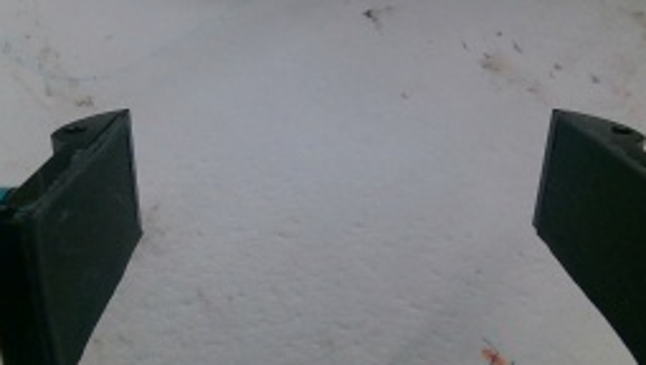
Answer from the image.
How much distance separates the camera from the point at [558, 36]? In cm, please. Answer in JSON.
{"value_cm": 22.4}
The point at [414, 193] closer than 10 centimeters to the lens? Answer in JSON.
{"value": false}
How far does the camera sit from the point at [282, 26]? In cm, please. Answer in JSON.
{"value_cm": 21.4}
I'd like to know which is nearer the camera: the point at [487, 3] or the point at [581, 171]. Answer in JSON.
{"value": "point at [581, 171]"}
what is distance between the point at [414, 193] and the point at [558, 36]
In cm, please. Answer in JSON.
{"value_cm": 10.3}
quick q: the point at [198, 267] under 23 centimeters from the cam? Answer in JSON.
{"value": true}
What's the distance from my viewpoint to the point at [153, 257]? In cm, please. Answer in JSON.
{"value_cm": 15.7}
